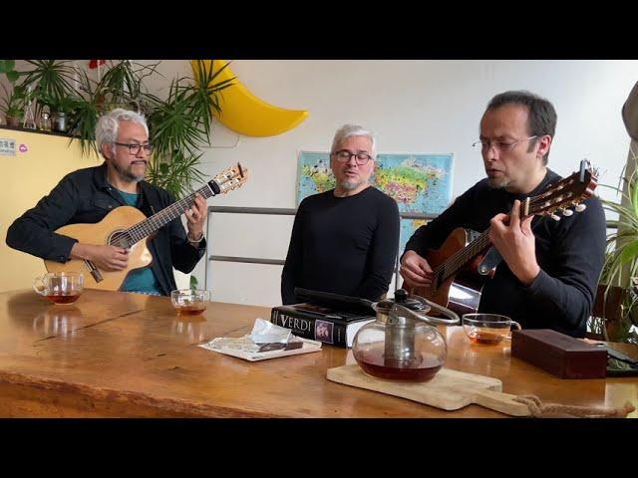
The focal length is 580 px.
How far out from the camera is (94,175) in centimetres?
295

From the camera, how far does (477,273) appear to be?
6.77 ft

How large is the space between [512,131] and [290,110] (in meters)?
3.09

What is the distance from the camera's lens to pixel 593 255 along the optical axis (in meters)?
1.81

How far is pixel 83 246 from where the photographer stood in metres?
2.67

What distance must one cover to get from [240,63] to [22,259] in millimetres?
2422

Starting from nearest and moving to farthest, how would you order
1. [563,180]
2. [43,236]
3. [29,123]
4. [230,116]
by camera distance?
[563,180] → [43,236] → [29,123] → [230,116]

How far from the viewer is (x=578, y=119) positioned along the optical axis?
4121 mm

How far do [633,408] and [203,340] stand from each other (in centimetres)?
100

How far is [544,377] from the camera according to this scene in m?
1.25

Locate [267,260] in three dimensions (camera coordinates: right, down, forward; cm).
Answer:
(-42, 18, 479)

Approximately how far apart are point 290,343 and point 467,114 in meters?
3.41

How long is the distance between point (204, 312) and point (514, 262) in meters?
0.98

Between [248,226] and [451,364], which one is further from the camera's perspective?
[248,226]

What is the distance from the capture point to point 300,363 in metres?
1.32

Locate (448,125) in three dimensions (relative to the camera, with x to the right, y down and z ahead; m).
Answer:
(0.98, -0.86, 4.43)

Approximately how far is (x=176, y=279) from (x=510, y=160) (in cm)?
348

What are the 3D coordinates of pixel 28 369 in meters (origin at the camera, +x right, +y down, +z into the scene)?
(-0.61, 0.28, 1.23)

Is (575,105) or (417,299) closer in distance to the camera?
(417,299)

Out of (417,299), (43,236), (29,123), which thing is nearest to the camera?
(417,299)

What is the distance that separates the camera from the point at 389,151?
182 inches

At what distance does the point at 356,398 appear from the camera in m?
1.08

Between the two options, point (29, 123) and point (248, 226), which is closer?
point (29, 123)
